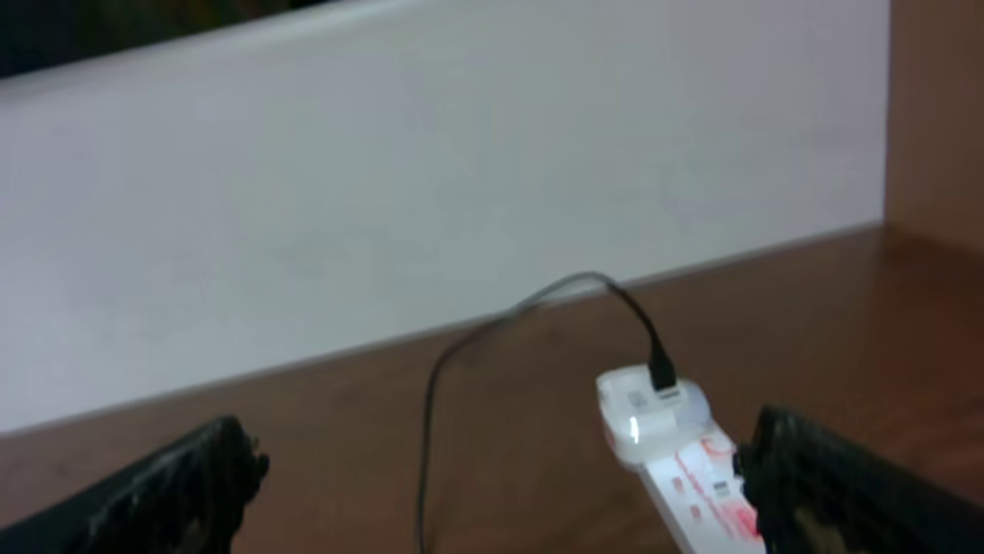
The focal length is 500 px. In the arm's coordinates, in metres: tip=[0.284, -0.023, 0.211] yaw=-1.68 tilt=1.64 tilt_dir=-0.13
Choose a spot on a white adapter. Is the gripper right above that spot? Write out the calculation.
White adapter: at (654, 420)
Spot straight below the gripper: below the image
Error right in the image ~ 0.073 m
Error up in the image ~ 0.194 m
Image right, in the arm's axes = (cos(yaw), sin(yaw)) = (cos(-1.68), sin(-1.68)) = (-0.109, -0.994)
Image up, in the arm's axes = (-sin(yaw), cos(yaw)) = (0.994, -0.109)
Move = error right * image right + error up * image up = 0.073 * (-0.109, -0.994) + 0.194 * (0.994, -0.109) = (0.185, -0.094) m
Goal = tip + move = (0.284, -0.023) + (0.185, -0.094) = (0.469, -0.117) m
Distance to move = sqrt(0.185**2 + (-0.094)**2) = 0.208 m
Lined up (within 0.02 m)? 0.208 >= 0.02, so no
